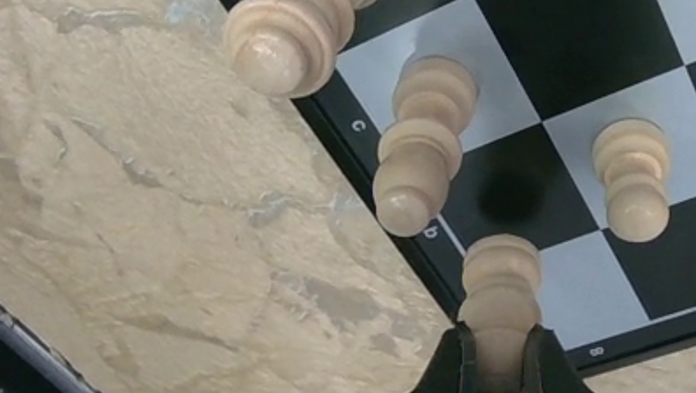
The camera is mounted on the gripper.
the depth at pixel x=485, y=18, in millimetres? Use a full sentence.
From the viewpoint of this photo, pixel x=485, y=18 is 146 mm away.

Pixel x=94, y=295 is further than pixel x=670, y=369 by how much, in millimetres? Use a full sentence.
Pixel x=94, y=295 is farther from the camera than pixel x=670, y=369 by 32 mm.

How far is pixel x=283, y=232 from pixel x=350, y=346, in millimetres? Tell me briefly.
The Euclidean distance from pixel x=283, y=232 to pixel x=350, y=346 measures 44 mm.

Which is at a greater distance from the camera, pixel x=561, y=195 or pixel x=350, y=346? Use a full sentence.
Checking pixel x=561, y=195 against pixel x=350, y=346, the farther from the camera turns out to be pixel x=350, y=346.

If I'm looking through this camera, how far away is pixel x=283, y=232, in millimetres? Tell me briefly.
The image puts pixel x=283, y=232 at a depth of 213 mm.

Measure how far pixel x=94, y=295 and pixel x=485, y=18 are from each other. Answer in millimetres. Use a full sentence.
The actual distance between pixel x=94, y=295 and pixel x=485, y=18 is close to 153 mm.

how far away is pixel x=6, y=183 from the camera in this shot
Answer in millimetres. Tell me briefly.
The depth at pixel x=6, y=183 is 225 mm.

Estimate, in the real 3D scene, the distance from pixel x=561, y=195 to pixel x=6, y=183. Answer in millimetres. Tell me briefly.
Pixel x=561, y=195 and pixel x=6, y=183 are 148 mm apart.

